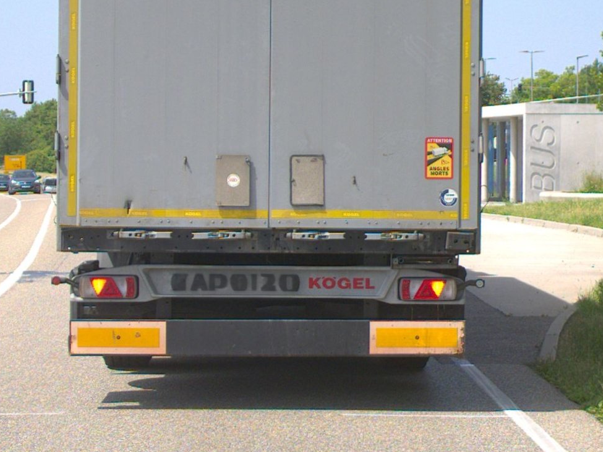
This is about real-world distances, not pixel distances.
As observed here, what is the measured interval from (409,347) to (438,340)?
0.17 m

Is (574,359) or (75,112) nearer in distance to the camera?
(75,112)

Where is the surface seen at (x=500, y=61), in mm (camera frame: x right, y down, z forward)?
(1149, -941, 12210)

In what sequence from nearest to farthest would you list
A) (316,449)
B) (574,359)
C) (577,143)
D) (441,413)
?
(316,449) < (441,413) < (574,359) < (577,143)

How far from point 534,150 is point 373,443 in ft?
191

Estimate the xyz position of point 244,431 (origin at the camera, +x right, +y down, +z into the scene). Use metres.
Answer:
(-0.32, 1.15, 11.91)

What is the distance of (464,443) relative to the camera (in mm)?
11565

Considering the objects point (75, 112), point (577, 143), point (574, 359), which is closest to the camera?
point (75, 112)

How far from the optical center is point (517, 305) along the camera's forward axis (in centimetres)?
2214

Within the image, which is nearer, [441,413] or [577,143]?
[441,413]

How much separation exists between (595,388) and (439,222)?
2.55 metres

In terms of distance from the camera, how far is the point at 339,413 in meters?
12.7

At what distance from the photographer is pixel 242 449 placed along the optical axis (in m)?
11.1

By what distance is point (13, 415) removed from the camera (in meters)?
12.5

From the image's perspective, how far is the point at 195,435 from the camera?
1168 cm

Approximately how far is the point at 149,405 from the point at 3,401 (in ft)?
3.29

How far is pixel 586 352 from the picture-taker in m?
16.3

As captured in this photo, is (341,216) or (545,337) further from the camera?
(545,337)

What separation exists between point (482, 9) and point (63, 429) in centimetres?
334

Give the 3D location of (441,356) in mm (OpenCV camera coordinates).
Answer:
(836, 772, 12618)

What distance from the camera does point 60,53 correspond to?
1215cm

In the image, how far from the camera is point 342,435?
11.7 metres

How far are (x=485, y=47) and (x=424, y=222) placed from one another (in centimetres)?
107
